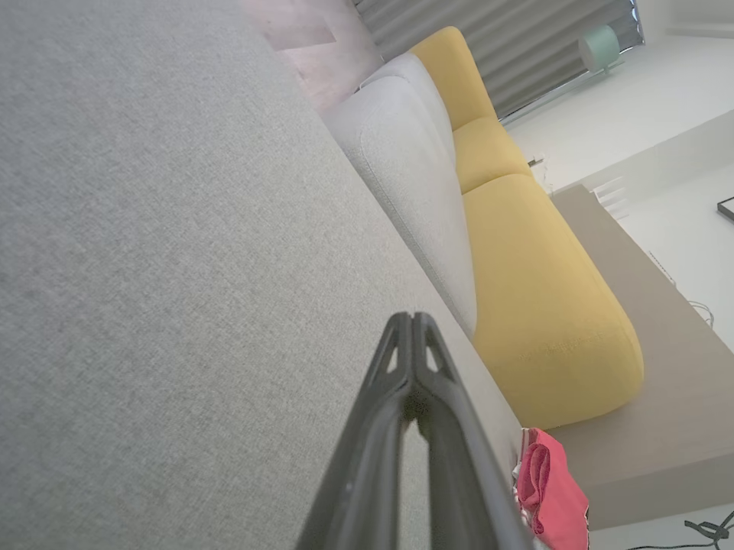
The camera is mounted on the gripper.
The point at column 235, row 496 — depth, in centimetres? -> 19.4 centimetres.
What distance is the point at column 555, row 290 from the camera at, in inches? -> 35.1 inches.
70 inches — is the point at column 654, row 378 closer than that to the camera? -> Yes.
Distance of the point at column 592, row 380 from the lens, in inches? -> 31.3 inches.
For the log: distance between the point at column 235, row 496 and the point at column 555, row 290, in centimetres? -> 88.1 centimetres.
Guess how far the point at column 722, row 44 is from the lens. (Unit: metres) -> 2.047 metres.
